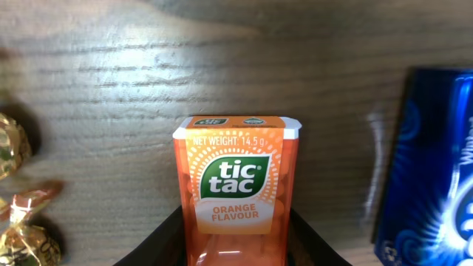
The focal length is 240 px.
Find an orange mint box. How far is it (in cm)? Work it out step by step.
Location: (237, 150)
Edges: (180, 191), (291, 191)
Apparent span = 291 − 180 = 111 px
True span ≈ 3.5 cm
Depth = focal length × true span ÷ apparent span = 240 × 3.5 ÷ 111 = 7.6 cm
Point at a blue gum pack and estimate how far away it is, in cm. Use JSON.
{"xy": [424, 237], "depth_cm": 7.4}
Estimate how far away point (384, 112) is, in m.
0.090
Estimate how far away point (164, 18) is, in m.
0.077
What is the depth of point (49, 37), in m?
0.077
